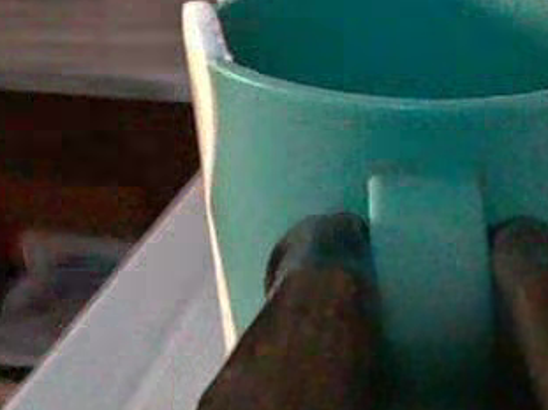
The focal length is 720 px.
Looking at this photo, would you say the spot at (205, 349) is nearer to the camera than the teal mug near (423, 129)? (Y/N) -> N.
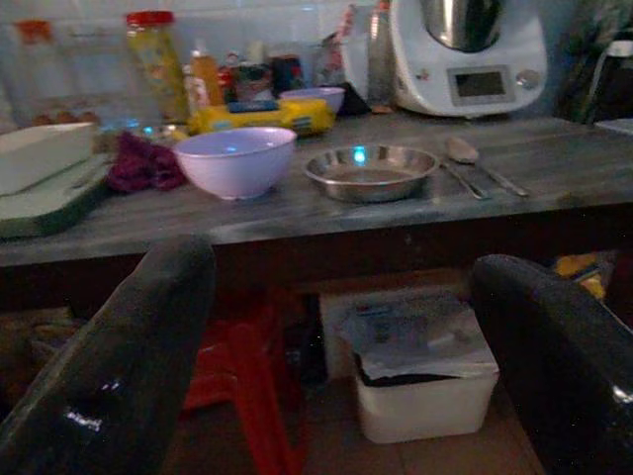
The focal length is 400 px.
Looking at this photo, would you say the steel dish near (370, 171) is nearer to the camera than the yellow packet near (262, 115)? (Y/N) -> Y.
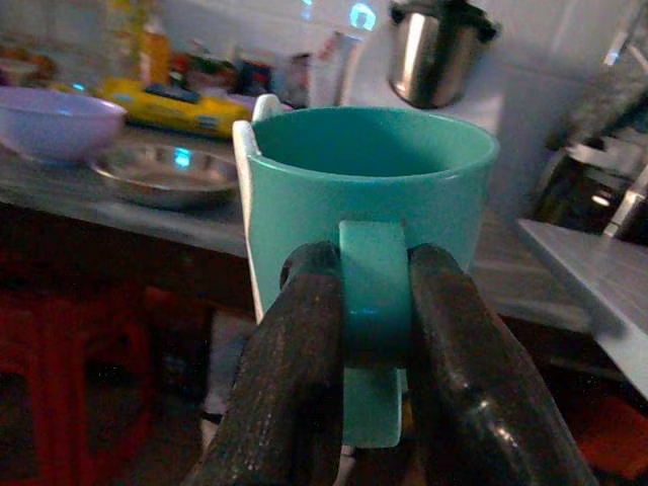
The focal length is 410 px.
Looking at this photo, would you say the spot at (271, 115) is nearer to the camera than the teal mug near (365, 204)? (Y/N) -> N.
